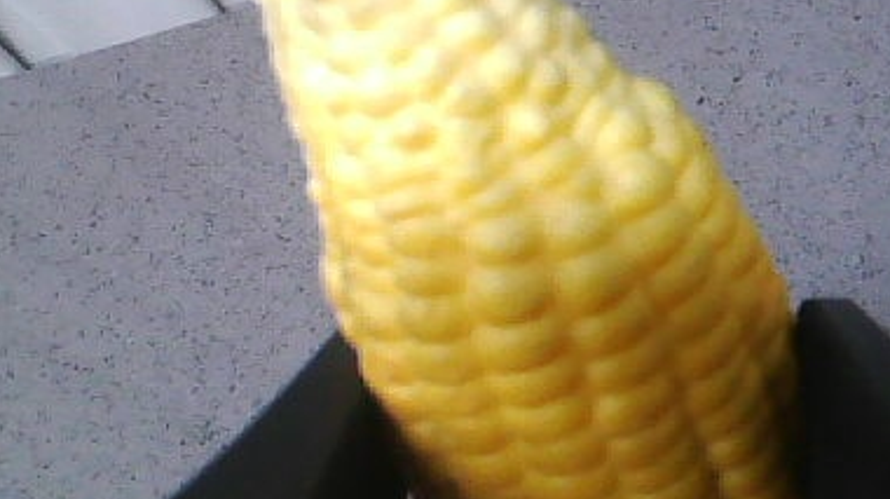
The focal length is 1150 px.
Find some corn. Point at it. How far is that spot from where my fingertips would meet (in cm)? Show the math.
Where the fingertips would meet: pixel (592, 382), depth ≈ 12.0 cm
Corn: pixel (558, 294), depth ≈ 9.3 cm
Ahead = object depth - fingertip depth = 9.3 - 12.0 = -2.7 cm
Right of the fingertips ≈ -0.3 cm
Down from the fingertips ≈ -1.4 cm
Straight-line distance = √(ahead² + right² + down²) = √((-2.7)² + (-0.3)² + (-1.4)²) = 3.1 cm
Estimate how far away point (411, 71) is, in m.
0.089
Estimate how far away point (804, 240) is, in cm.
48.5
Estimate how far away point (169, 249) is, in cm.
57.4
